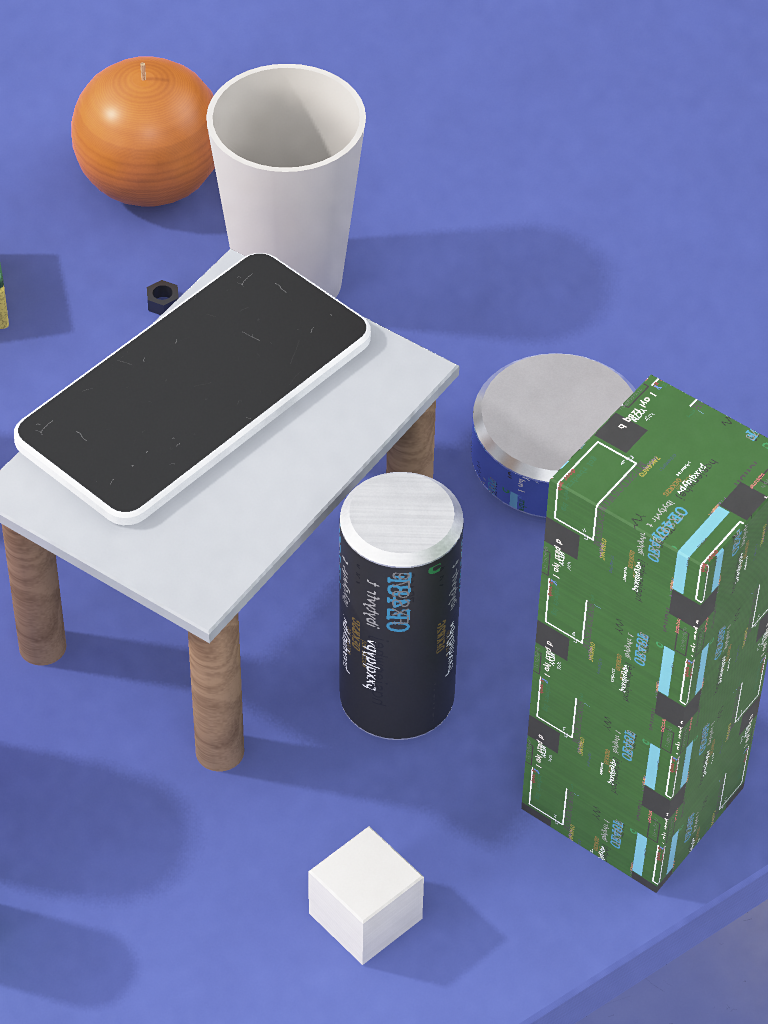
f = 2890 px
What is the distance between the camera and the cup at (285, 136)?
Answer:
1.48m.
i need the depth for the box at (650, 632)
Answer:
1.15m.
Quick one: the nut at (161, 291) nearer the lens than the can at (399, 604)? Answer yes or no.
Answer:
No.
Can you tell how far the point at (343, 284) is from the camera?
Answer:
1.51m.
